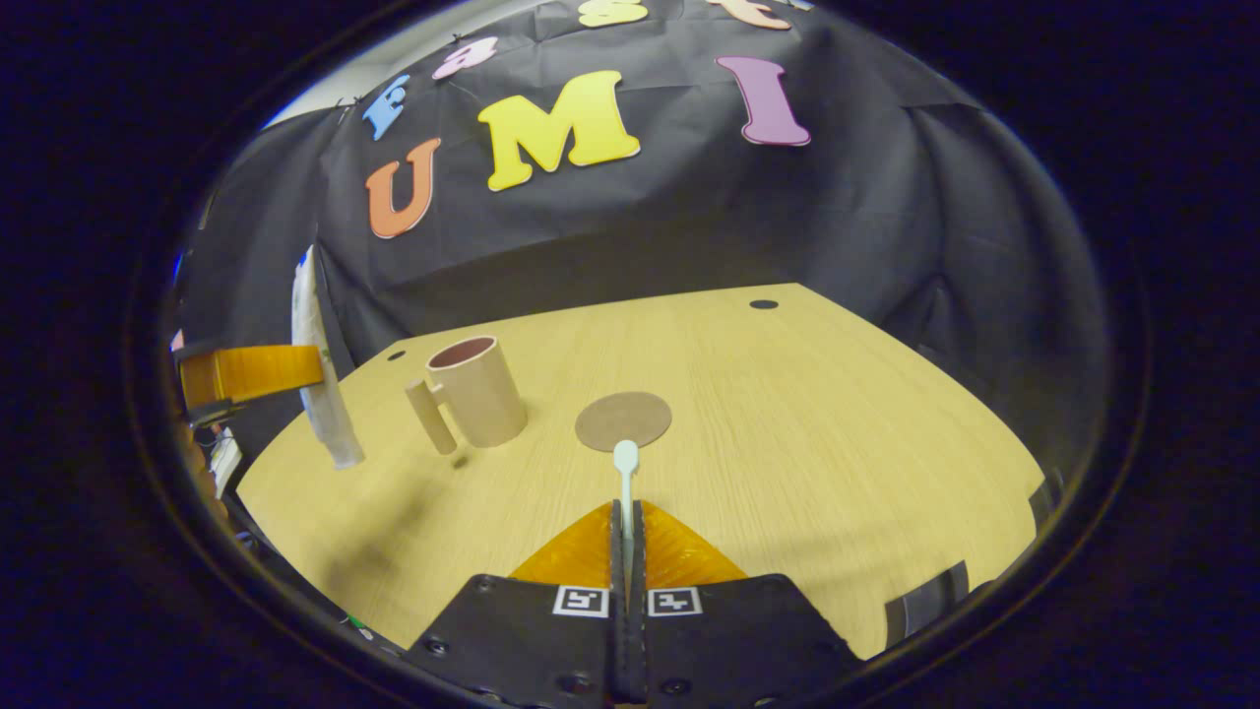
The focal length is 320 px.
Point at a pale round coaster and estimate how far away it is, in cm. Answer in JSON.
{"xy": [627, 417], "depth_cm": 28.2}
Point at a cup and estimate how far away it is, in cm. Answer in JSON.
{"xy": [474, 387], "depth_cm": 23.4}
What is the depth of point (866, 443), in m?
0.188
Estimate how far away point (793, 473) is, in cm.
18.6
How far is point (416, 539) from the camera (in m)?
0.160
